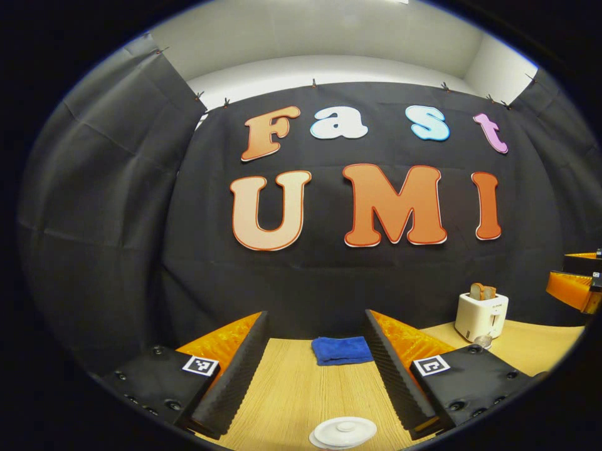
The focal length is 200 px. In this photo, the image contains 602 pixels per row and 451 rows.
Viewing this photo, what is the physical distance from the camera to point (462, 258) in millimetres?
501

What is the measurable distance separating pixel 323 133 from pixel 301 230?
0.460m

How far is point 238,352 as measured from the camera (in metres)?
0.081

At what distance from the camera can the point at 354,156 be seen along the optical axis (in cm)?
68.8

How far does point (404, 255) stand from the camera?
23.62 inches

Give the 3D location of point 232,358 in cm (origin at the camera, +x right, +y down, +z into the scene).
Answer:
(-3.5, 7.4, 7.4)

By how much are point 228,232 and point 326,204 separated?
15.33 inches

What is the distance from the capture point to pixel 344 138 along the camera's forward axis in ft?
2.336

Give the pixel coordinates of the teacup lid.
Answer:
(343, 431)

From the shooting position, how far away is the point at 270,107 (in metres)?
0.870

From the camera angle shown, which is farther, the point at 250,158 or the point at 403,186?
the point at 250,158

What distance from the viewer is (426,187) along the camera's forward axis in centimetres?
60.6

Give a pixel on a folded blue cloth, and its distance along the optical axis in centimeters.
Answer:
(342, 350), 47.9 centimeters

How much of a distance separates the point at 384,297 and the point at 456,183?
1.818 feet

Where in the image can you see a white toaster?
[481, 316]

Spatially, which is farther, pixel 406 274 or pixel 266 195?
pixel 266 195

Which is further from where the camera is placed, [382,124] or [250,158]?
[250,158]

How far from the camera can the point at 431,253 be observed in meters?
0.564

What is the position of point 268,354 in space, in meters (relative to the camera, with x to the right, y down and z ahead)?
(-0.115, 0.478, 0.526)

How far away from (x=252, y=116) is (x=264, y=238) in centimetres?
72.5
